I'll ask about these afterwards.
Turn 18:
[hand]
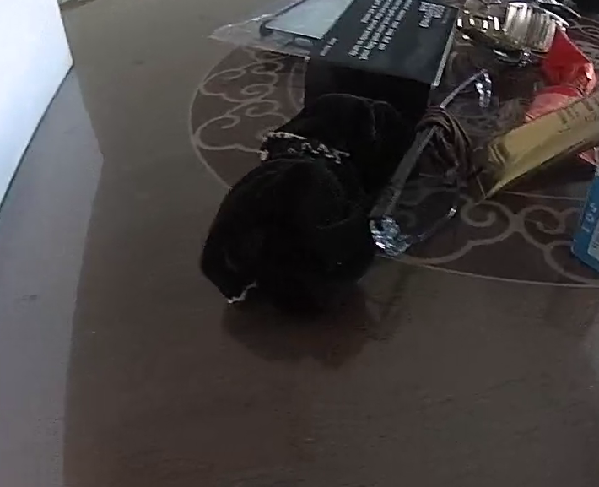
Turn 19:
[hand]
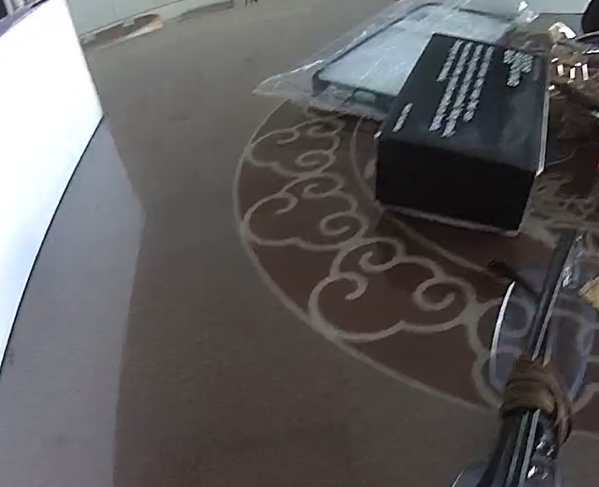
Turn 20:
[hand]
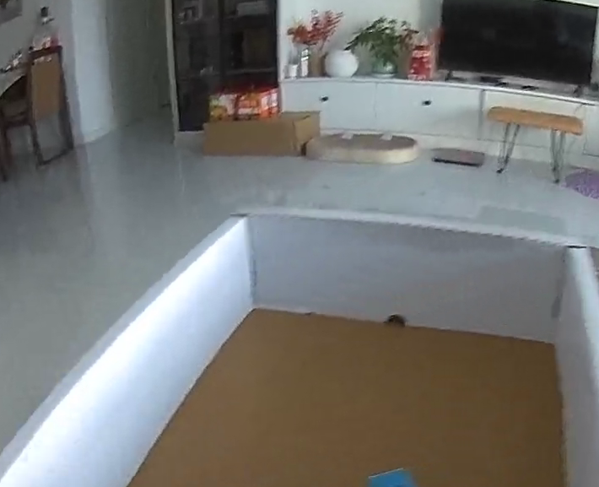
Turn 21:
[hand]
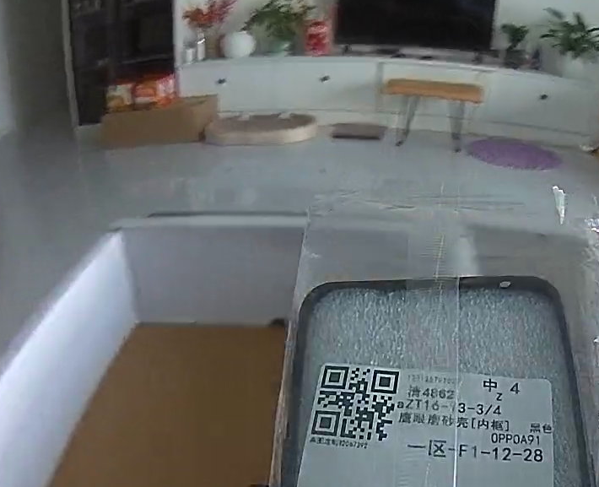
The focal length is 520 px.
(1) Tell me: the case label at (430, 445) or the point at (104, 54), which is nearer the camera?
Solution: case label at (430, 445)
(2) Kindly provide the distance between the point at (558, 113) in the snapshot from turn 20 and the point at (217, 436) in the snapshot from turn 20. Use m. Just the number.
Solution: 2.751
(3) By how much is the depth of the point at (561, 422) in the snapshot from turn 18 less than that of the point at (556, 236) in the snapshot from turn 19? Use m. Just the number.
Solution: 0.054
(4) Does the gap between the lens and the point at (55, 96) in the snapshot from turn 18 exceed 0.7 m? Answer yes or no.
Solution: No
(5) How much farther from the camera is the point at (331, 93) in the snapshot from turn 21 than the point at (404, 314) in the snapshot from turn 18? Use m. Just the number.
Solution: 2.721
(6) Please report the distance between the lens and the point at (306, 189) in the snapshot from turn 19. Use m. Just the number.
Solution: 0.232
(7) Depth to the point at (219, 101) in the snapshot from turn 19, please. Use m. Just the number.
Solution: 0.327
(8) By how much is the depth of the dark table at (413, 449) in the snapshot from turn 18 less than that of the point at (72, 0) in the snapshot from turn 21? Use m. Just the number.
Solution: 2.837
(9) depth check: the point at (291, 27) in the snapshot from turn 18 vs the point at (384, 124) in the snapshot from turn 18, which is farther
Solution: point at (291, 27) in the snapshot from turn 18
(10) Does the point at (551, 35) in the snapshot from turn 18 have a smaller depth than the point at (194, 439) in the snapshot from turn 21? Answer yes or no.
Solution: Yes
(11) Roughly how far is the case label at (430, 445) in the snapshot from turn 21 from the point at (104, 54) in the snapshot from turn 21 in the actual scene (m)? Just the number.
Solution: 3.524
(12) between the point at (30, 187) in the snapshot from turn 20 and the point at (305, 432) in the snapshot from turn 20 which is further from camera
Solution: point at (30, 187) in the snapshot from turn 20
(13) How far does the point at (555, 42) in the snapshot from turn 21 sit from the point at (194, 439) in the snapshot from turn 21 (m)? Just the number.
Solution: 2.951
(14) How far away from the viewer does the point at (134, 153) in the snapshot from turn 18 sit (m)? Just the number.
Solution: 0.257
